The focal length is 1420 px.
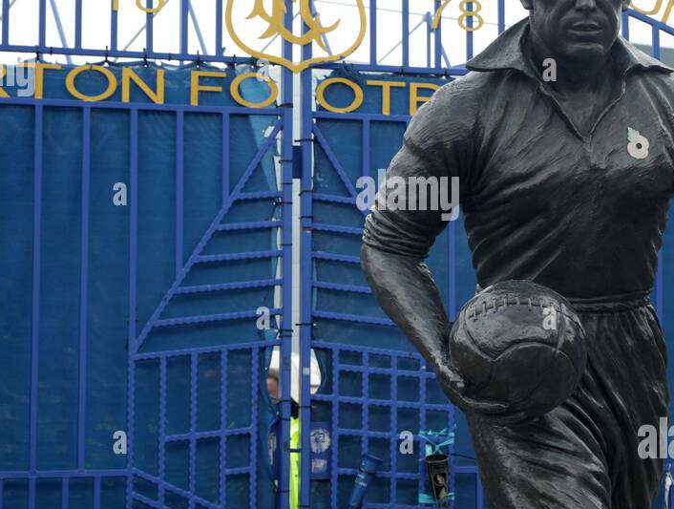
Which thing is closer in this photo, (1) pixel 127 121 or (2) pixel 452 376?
(2) pixel 452 376

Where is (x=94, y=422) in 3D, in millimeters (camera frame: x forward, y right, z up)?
(6177, -1047, -725)

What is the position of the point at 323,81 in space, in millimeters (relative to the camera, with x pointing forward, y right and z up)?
(6417, -62, 783)

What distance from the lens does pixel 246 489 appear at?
6.31m

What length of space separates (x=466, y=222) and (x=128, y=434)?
3.04 meters

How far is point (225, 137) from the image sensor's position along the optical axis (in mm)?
6297

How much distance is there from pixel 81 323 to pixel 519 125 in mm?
3252

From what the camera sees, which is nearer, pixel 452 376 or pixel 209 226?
pixel 452 376

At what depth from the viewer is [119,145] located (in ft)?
20.6

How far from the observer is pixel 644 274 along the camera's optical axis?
338 cm

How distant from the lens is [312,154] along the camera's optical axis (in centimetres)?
638

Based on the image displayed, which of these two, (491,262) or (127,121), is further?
(127,121)

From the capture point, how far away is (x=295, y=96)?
6366 millimetres

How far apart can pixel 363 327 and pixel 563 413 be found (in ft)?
10.6

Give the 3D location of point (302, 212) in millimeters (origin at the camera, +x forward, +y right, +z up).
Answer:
(6354, -155, 188)

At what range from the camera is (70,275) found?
622 cm

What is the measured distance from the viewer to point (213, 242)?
6324 mm

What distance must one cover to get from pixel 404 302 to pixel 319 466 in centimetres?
313

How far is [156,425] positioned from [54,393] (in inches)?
17.9

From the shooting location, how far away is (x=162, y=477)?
6185mm

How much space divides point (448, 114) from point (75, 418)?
331 cm
